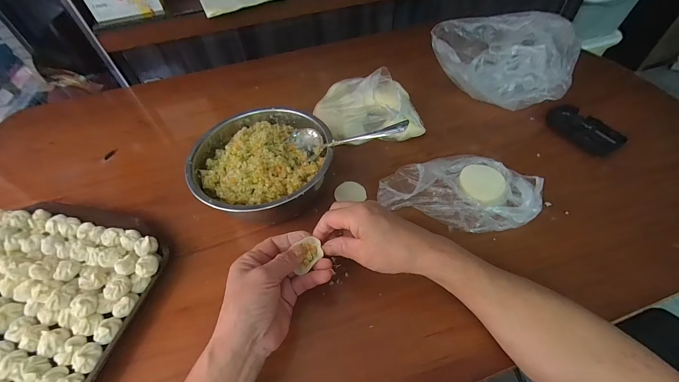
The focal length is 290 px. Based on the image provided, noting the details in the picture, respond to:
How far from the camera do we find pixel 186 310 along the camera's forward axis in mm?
343

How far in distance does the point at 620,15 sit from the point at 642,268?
4.338 feet

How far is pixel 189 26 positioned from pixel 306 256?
27.17 inches

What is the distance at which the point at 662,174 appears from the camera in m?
0.439

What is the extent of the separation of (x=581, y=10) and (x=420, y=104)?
108.3 centimetres

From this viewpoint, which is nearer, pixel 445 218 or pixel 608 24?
pixel 445 218

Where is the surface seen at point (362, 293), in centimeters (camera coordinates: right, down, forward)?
(2.7, 12.0, 34.1)

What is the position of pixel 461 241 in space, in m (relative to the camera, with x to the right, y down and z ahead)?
(0.158, 0.065, 0.376)

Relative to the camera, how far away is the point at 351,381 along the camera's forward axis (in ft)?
0.973

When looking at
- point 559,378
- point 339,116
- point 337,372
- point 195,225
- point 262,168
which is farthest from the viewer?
point 339,116

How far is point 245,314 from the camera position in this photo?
0.253 metres

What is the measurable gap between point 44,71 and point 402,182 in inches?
41.23

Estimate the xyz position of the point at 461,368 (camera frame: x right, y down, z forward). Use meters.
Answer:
(0.123, 0.179, 0.293)

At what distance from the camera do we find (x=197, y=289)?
0.356 meters

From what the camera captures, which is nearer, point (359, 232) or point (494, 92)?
point (359, 232)

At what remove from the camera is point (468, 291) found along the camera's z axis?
10.58 inches

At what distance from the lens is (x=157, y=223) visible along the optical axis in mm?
402

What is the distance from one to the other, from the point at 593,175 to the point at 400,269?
351mm

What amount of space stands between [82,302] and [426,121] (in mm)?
546

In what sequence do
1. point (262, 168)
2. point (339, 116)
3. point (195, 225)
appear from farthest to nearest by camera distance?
point (339, 116) → point (195, 225) → point (262, 168)

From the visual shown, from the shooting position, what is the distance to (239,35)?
75.7 cm

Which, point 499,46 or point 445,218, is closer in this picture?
point 445,218

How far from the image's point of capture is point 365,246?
29.0 cm
